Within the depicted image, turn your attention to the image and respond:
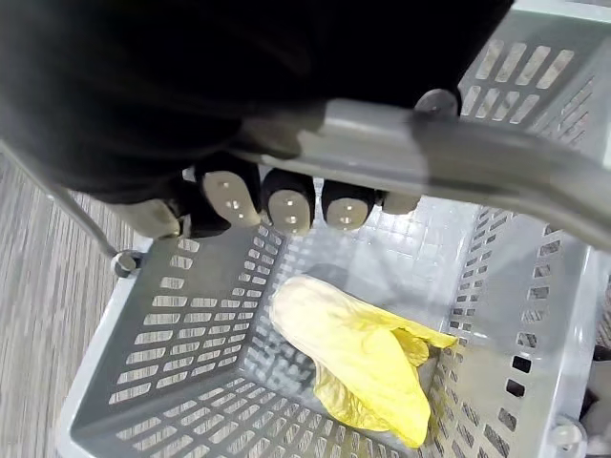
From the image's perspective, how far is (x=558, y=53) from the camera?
0.175 metres

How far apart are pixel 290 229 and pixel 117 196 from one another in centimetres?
4.8

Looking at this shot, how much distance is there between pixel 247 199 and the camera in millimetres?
84

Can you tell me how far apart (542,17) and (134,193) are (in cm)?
23.3

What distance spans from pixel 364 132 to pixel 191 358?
10.69 inches

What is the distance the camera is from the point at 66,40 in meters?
0.039

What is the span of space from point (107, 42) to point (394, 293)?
0.327 m

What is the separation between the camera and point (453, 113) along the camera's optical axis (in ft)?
0.196

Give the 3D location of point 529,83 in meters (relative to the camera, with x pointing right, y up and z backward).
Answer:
(0.164, 0.111, -0.202)

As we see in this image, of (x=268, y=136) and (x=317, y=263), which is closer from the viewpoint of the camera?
(x=268, y=136)

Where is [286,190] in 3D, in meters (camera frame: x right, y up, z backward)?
(-0.003, 0.014, -0.078)

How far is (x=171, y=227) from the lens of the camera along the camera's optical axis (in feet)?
0.298

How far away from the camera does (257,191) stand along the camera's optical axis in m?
0.084

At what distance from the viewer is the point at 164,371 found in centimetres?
24.0

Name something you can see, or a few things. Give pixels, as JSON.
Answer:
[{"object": "grey basket", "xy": [180, 381]}]

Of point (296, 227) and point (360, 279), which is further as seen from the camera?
point (360, 279)

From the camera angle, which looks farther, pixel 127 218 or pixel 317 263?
pixel 317 263

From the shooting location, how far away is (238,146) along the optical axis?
0.068 metres
